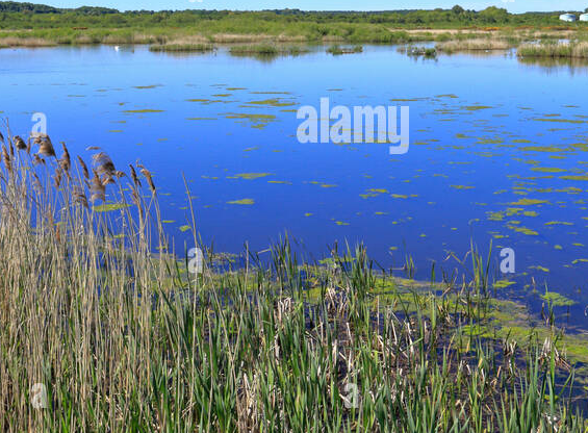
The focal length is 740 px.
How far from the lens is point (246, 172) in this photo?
1238 cm

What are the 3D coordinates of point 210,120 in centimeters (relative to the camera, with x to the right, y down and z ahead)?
(-199, -235, 1799)

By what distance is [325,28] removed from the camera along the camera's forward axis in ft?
194

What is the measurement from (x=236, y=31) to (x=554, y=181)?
158 ft

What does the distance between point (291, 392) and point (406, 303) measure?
2108 millimetres

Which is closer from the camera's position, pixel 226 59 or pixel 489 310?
pixel 489 310

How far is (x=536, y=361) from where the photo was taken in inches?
152

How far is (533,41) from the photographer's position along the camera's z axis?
45320 millimetres

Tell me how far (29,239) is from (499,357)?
11.2 ft

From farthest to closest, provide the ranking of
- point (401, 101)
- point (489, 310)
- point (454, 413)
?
1. point (401, 101)
2. point (489, 310)
3. point (454, 413)

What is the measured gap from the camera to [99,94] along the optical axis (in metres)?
23.2

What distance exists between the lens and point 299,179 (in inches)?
463

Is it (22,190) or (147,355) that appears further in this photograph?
(22,190)

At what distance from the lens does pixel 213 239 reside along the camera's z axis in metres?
8.36

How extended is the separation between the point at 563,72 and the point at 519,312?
26.4 meters

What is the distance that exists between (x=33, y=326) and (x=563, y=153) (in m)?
11.3

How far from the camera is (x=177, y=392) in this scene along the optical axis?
3.71m

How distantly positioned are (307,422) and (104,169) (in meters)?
2.06

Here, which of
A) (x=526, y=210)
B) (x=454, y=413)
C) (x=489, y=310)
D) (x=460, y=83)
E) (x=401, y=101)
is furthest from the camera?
(x=460, y=83)

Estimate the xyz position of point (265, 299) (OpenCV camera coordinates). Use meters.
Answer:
(-0.18, 0.56, 5.09)

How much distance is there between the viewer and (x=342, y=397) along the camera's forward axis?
418 cm

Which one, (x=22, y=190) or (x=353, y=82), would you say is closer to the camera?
(x=22, y=190)

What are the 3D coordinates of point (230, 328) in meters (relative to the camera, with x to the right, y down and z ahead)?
(-0.47, 0.84, 5.68)
